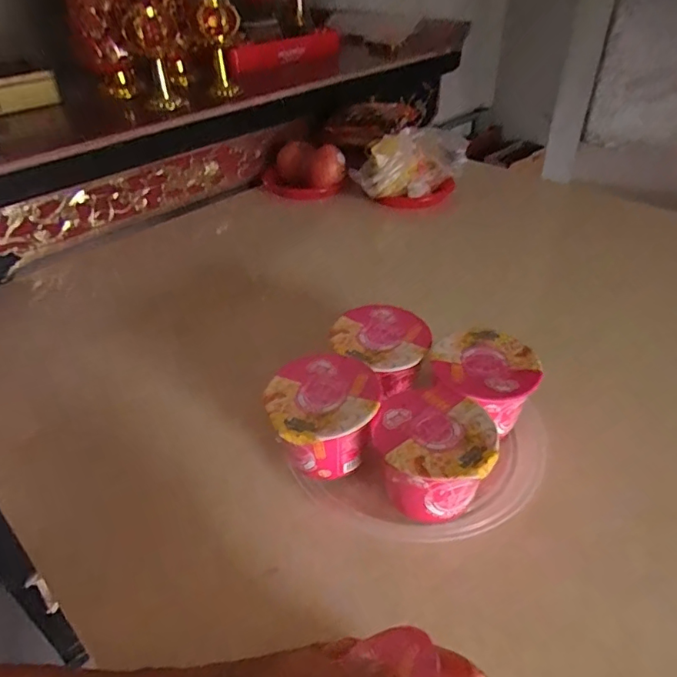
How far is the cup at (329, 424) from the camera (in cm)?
45.8
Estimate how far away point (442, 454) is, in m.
0.399
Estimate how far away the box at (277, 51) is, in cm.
111.4
